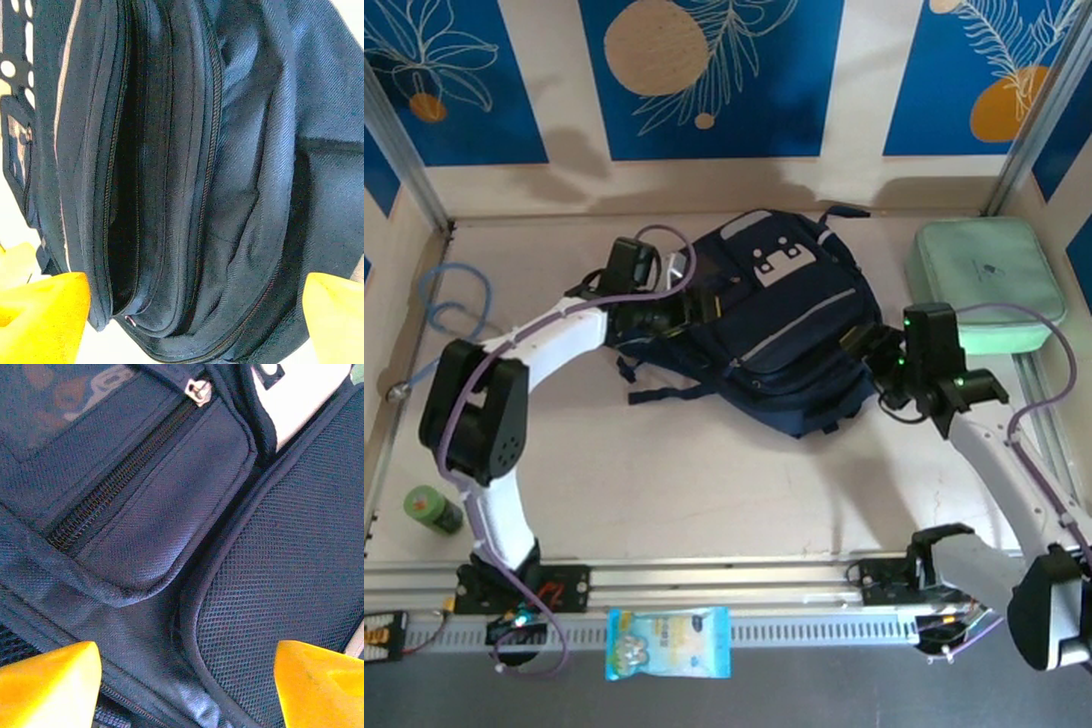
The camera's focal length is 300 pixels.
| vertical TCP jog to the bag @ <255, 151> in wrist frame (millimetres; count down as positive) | -21 |
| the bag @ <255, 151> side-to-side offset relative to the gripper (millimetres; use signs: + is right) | 28 |
